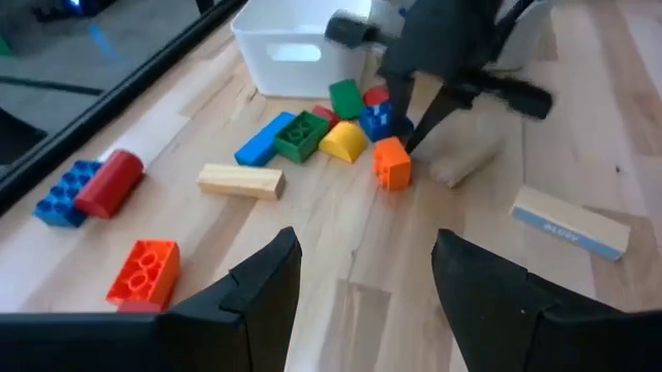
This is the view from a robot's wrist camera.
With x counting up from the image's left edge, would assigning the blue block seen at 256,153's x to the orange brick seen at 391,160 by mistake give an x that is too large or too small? too small
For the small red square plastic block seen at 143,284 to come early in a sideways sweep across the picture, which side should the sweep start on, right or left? left
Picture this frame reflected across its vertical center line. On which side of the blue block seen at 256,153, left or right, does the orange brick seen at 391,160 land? left
